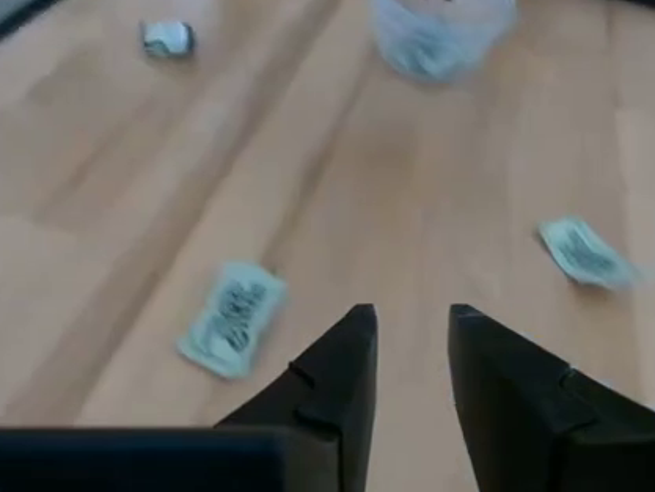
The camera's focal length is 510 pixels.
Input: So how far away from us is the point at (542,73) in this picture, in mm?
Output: around 394 millimetres
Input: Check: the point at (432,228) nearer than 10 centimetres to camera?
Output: no
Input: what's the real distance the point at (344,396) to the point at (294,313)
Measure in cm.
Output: around 17.8 centimetres
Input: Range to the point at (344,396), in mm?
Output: around 66 millimetres
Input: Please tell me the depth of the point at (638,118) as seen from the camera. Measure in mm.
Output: around 369 millimetres
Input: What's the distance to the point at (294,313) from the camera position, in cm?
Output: around 24.3 centimetres
